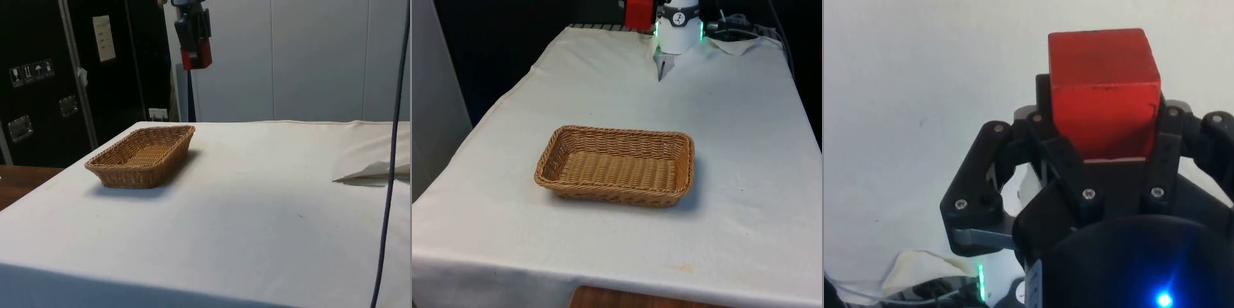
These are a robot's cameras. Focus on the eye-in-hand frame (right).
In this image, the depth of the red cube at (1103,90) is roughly 170 mm.
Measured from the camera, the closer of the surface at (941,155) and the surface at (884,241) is the surface at (941,155).
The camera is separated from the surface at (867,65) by 534 mm.
